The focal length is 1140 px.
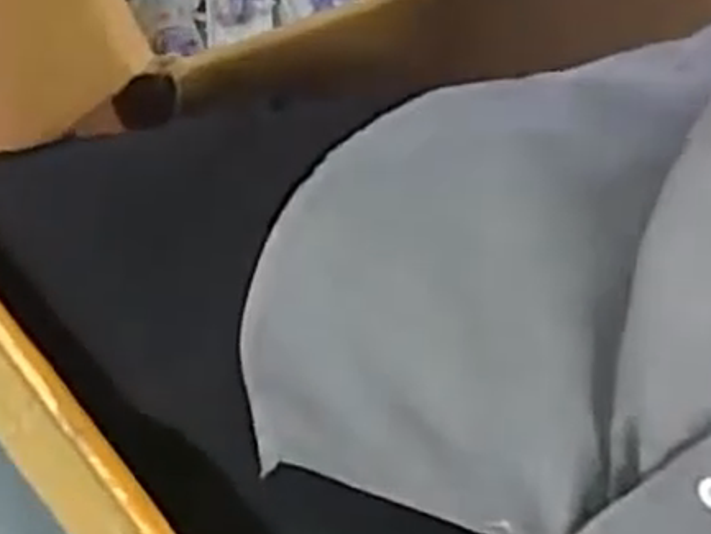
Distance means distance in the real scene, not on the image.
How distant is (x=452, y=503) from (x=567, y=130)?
0.159 metres

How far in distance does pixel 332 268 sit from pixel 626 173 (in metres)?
0.120

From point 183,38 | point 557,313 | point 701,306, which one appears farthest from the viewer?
point 183,38

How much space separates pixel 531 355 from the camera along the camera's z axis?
0.477 meters

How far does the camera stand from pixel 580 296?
1.538 feet

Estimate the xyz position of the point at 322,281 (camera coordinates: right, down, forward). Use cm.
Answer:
(-1.6, 0.6, 50.2)

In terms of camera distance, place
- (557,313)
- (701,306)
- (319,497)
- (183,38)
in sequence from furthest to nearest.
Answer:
(183,38) > (319,497) > (557,313) > (701,306)

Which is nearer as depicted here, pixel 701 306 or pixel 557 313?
pixel 701 306

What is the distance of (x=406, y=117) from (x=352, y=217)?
0.163 feet

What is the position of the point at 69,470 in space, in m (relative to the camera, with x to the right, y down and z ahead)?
(-0.089, 0.064, 0.351)

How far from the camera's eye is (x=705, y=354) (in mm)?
428

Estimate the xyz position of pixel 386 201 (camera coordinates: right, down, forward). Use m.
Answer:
(0.011, -0.028, 0.499)

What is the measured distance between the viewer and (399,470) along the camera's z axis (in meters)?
0.505

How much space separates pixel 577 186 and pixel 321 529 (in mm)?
194

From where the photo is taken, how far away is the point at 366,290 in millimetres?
497

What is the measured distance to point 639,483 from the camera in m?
0.452

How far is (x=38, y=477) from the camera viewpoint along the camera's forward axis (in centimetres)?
34.6

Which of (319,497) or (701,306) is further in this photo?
(319,497)

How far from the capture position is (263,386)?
20.28 inches

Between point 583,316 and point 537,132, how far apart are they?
75 mm

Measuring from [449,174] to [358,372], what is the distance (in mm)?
90

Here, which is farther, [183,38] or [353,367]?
[183,38]

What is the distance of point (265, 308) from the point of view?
1.662ft
